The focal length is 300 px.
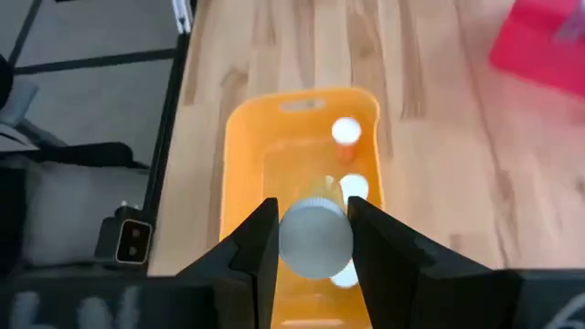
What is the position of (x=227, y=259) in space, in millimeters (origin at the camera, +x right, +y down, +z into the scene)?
(-14, 21, 65)

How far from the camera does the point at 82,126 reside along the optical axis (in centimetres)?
144.8

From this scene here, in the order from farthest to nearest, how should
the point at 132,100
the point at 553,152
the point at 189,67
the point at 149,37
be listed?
the point at 149,37 → the point at 132,100 → the point at 189,67 → the point at 553,152

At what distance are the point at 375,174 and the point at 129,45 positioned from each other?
1.79 metres

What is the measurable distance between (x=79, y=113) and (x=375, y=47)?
5.270ft

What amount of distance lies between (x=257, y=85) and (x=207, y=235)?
7.75 inches

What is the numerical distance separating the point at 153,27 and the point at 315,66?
1643 mm

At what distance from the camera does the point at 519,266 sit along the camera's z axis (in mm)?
270

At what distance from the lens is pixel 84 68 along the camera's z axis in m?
1.60

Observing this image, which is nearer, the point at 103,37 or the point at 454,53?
the point at 454,53

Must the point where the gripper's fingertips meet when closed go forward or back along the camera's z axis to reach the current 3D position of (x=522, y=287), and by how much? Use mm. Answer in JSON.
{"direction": "back", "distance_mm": 71}

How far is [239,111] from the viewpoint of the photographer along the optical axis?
28.5cm

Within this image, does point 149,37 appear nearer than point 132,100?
No

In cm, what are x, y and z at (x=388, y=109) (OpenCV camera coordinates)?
(11.4, -6.1, 34.7)

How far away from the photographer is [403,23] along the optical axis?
0.39m

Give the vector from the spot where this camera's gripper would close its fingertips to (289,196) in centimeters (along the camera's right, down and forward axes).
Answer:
(-1.3, 1.9, 21.9)

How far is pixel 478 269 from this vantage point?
0.204 ft

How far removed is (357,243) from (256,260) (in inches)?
1.80

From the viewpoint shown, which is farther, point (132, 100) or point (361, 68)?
point (132, 100)

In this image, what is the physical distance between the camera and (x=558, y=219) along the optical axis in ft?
0.91

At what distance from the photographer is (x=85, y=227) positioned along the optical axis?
1.664 ft

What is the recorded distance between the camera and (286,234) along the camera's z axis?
10.0 centimetres

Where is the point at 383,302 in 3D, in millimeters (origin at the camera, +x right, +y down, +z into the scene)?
(25, 38, 81)

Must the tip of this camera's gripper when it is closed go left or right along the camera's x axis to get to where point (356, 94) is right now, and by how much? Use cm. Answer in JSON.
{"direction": "right", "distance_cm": 5.0}

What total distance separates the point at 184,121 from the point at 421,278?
1.233 feet

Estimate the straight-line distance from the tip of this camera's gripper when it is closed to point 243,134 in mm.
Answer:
205

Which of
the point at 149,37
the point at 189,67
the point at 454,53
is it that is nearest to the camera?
the point at 454,53
